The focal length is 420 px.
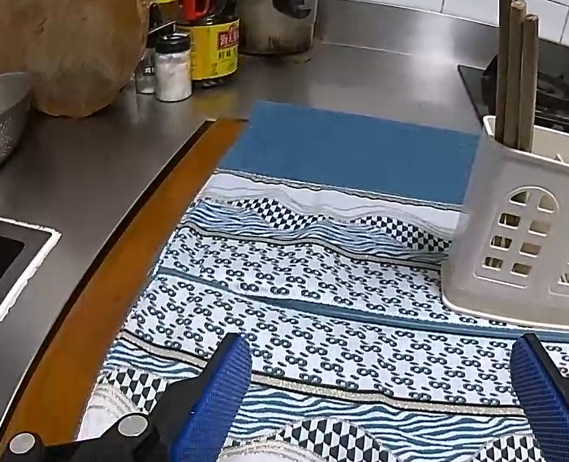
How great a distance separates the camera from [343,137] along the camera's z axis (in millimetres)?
519

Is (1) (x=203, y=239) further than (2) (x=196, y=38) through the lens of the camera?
No

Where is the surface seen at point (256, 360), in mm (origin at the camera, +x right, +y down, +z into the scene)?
(-22, 88, 283)

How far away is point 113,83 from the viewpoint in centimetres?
58.6

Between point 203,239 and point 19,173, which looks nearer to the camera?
point 203,239

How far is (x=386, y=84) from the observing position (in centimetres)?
76.8

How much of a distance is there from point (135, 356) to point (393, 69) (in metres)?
0.796

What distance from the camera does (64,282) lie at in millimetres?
361

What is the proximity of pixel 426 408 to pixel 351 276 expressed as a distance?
0.127m

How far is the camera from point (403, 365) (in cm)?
27.9

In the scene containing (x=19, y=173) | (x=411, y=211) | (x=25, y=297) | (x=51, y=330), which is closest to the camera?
(x=51, y=330)

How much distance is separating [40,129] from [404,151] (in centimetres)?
57.5

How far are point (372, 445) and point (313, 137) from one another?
15.02 inches

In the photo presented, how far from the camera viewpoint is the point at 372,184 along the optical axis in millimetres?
452

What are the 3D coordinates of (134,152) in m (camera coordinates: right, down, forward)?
(-0.207, -0.103, 0.543)

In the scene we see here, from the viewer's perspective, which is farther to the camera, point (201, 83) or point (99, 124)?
point (201, 83)

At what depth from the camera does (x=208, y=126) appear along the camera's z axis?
0.606m

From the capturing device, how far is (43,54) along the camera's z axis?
568 millimetres

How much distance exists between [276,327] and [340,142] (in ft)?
0.946

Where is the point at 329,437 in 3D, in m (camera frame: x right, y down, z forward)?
(0.023, 0.128, 0.241)

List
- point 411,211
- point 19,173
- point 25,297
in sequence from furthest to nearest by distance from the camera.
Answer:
point 19,173 > point 411,211 > point 25,297

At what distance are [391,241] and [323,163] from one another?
5.75 inches

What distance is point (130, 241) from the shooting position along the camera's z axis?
39.7cm
